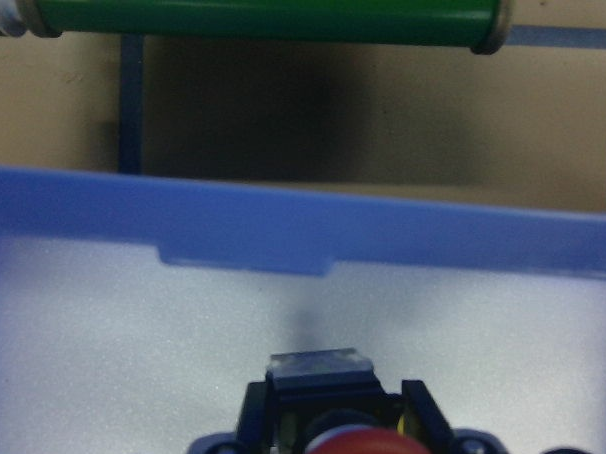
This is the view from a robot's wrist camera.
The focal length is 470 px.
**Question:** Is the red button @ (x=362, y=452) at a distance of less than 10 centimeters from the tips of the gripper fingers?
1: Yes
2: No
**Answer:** 1

